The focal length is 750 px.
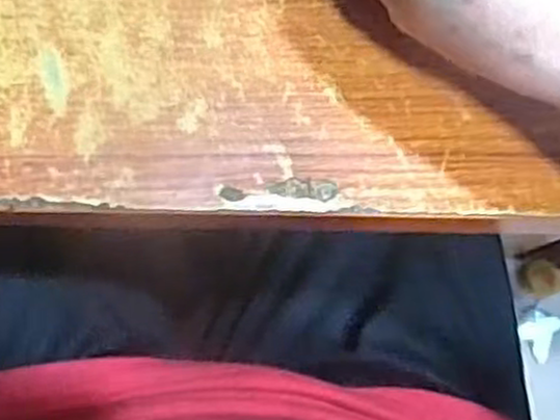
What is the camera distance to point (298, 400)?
0.409 metres

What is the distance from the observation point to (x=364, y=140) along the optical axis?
29.1 cm

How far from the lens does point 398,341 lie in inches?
17.25

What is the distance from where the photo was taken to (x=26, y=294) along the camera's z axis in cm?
40.2

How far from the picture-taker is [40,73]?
0.898 feet

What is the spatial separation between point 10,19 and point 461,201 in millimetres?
183

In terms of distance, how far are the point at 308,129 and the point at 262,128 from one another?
0.017 meters

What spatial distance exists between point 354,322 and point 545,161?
0.572ft

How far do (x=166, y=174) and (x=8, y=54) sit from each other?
0.254 ft

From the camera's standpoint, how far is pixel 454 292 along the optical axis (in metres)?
0.445

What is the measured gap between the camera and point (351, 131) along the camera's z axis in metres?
0.291

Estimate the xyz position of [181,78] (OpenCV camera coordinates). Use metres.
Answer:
(-0.038, -0.050, 0.284)

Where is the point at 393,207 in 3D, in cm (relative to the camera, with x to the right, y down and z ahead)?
(3.9, -0.2, 28.8)

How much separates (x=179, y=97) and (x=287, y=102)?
1.62 inches

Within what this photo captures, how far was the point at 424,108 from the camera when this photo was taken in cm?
29.8

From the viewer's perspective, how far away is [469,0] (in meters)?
0.221

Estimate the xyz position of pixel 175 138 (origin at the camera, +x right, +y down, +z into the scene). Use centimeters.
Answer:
(-3.9, -2.6, 27.8)

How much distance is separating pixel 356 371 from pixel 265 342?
0.053 meters
